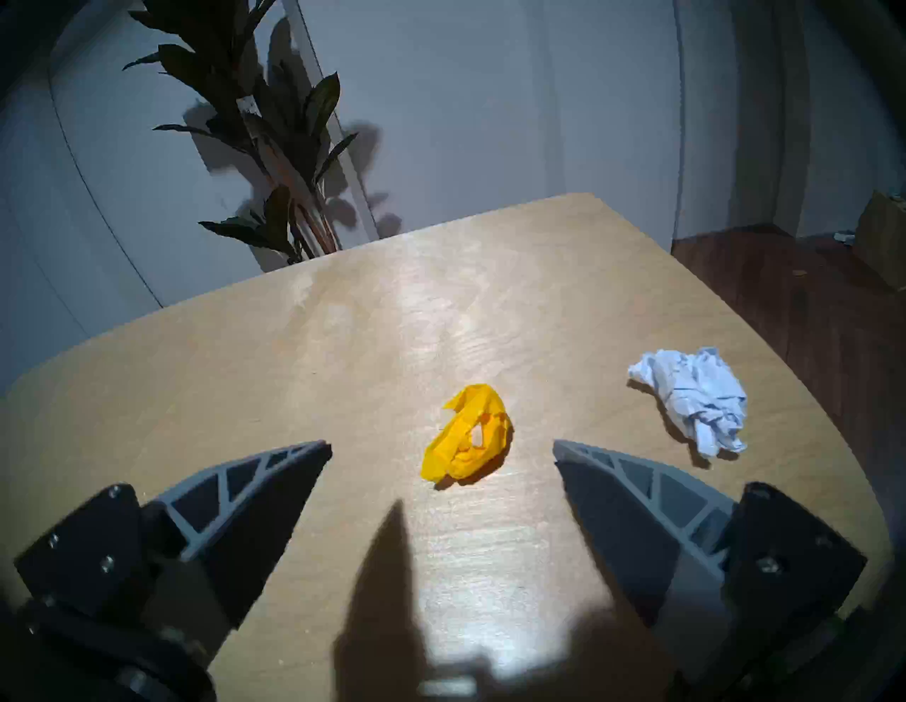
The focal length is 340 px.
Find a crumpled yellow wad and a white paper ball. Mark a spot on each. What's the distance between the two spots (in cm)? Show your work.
Crumpled yellow wad: pixel (469, 436), depth: about 14.9 cm
White paper ball: pixel (693, 397), depth: about 12.9 cm
Gap across the image: about 9.2 cm
Depth gap = 14.9 - 12.9 = 2.0 cm
Straight-line distance = sqrt(gap across the image^2 + depth gap^2) = sqrt(9.2^2 + 2.0^2) = 9.4 cm
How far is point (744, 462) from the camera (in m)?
0.127
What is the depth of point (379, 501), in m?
0.160
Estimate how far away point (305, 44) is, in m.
1.013
